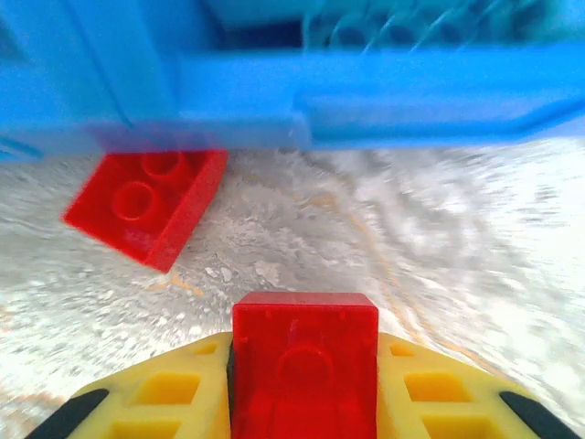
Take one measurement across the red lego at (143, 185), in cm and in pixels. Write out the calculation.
Real span ≈ 3.5 cm
Opposite edges: (102, 160), (198, 219)
Span in pixels = √((198 - 102)² + (219 - 160)²) = 113 px
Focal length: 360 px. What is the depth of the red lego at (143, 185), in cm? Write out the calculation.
Distance from the camera = focal length × real span / span in pixels = 360 × 3.5 / 113 = 11.2 cm
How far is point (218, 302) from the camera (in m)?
0.134
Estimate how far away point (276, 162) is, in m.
0.137
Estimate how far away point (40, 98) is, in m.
0.080
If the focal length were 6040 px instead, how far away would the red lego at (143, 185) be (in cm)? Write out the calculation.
Distance from the camera = focal length × real span / span in pixels = 6040 × 3.5 / 113 = 187.1 cm
